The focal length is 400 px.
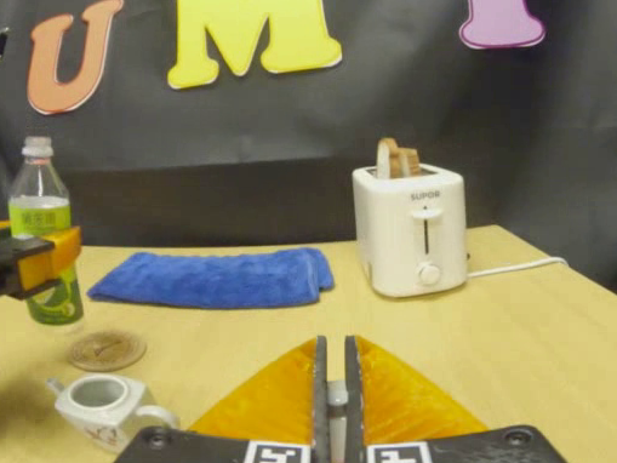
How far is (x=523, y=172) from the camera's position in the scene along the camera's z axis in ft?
2.015

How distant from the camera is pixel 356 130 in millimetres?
658

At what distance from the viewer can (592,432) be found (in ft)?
0.638

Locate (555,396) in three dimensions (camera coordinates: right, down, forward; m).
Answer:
(0.192, 0.156, 0.248)

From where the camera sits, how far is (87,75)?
74.2cm

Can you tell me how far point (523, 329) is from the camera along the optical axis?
0.360 meters

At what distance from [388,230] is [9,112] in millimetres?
1032

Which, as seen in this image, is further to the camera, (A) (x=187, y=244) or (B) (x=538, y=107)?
(A) (x=187, y=244)

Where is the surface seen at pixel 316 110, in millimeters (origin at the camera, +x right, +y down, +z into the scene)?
(14, -237, 664)

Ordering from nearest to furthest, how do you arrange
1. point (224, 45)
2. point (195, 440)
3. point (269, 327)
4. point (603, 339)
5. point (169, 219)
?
point (195, 440) → point (603, 339) → point (269, 327) → point (224, 45) → point (169, 219)

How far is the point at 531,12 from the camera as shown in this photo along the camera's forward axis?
48.0 cm

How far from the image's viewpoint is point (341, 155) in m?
0.681

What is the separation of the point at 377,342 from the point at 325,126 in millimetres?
437

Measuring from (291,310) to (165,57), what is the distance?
0.611m

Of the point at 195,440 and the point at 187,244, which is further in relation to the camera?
the point at 187,244

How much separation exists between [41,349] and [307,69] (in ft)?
2.105

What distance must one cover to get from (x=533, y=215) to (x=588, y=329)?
1.147 feet

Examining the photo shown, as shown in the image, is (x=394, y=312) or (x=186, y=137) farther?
(x=186, y=137)

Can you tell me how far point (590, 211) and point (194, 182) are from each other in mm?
730

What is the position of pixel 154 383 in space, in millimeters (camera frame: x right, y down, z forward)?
(-147, 168, 338)

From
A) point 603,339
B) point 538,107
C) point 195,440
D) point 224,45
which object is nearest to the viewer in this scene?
point 195,440

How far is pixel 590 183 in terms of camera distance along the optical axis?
1.781 ft

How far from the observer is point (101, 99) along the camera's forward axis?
750 millimetres
